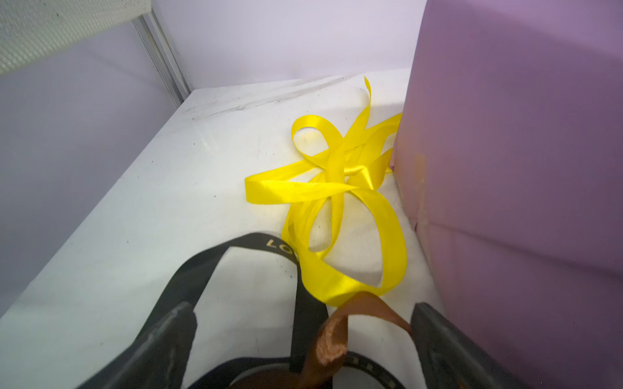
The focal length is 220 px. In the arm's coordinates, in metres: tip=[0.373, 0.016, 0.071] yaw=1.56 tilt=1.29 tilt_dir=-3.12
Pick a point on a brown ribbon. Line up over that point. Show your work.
Brown ribbon: at (325, 358)
Going straight down, the gripper lands at: (316, 346)
Offset right in the picture ≈ 0.006 m
Offset up in the picture ≈ -0.008 m
Picture right, in the arm's axes = (cos(yaw), sin(yaw)) = (cos(1.56), sin(1.56)) = (0.011, 1.000)
Picture up, in the arm's axes = (-sin(yaw), cos(yaw)) = (-1.000, 0.011)
Move = offset right × picture right + offset up × picture up = 0.006 × (0.011, 1.000) + (-0.008) × (-1.000, 0.011) = (0.008, 0.006) m
New position = tip + move = (0.373, 0.016) + (0.008, 0.006) = (0.381, 0.022) m
Distance to move = √(0.008² + 0.006²) = 0.010 m
Lined up before moving (within 0.02 m)? 0.010 < 0.02, so yes
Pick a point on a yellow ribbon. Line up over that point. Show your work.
Yellow ribbon: at (353, 157)
Going straight down, the gripper lands at: (316, 346)
Offset right in the picture ≈ 0.047 m
Offset up in the picture ≈ 0.159 m
Picture right, in the arm's axes = (cos(yaw), sin(yaw)) = (cos(1.56), sin(1.56)) = (0.011, 1.000)
Picture up, in the arm's axes = (-sin(yaw), cos(yaw)) = (-1.000, 0.011)
Move = offset right × picture right + offset up × picture up = 0.047 × (0.011, 1.000) + 0.159 × (-1.000, 0.011) = (-0.158, 0.049) m
New position = tip + move = (0.373, 0.016) + (-0.158, 0.049) = (0.215, 0.065) m
Distance to move = √((-0.158)² + 0.049²) = 0.165 m
Lined up before moving (within 0.02 m)? 0.165 ≥ 0.02, so no
